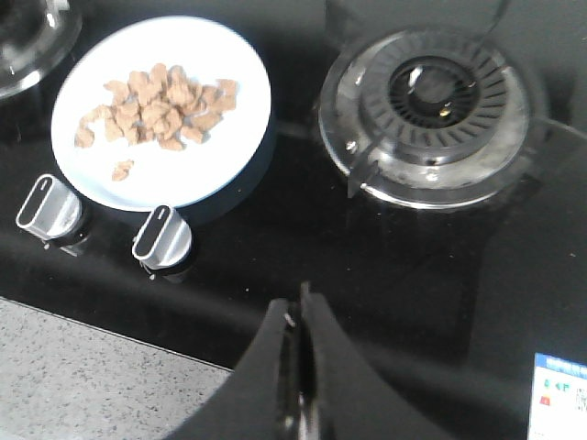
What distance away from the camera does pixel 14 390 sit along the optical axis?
1.077ft

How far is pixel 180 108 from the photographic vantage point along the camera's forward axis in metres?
0.40

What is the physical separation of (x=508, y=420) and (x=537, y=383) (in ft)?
0.10

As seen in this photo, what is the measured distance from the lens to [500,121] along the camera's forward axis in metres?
0.37

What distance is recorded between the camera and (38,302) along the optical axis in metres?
0.35

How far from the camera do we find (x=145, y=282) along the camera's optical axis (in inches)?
13.81

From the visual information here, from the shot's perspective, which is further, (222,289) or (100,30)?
(100,30)

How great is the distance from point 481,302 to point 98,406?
280 millimetres

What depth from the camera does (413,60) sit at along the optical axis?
14.84 inches

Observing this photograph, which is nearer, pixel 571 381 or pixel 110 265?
pixel 571 381

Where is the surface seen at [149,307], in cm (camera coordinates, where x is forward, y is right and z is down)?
(34.2, -10.6, 7.4)

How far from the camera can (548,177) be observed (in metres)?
0.36

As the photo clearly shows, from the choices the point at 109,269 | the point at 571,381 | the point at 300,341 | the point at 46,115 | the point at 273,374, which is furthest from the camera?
the point at 46,115

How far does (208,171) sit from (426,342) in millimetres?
215

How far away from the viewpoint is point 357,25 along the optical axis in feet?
1.45

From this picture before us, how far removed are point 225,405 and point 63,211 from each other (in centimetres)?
33.7

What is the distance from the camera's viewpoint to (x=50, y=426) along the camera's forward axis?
1.037ft

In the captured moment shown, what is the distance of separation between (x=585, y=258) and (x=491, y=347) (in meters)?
0.10

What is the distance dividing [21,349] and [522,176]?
16.00 inches

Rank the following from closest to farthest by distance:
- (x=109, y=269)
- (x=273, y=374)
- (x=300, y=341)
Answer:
(x=273, y=374), (x=300, y=341), (x=109, y=269)

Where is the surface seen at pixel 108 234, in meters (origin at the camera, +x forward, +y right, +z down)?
(0.370, -0.148, 0.020)

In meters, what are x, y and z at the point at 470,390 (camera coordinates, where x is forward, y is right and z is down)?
(0.299, 0.118, 0.119)

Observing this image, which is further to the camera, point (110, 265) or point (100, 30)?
point (100, 30)
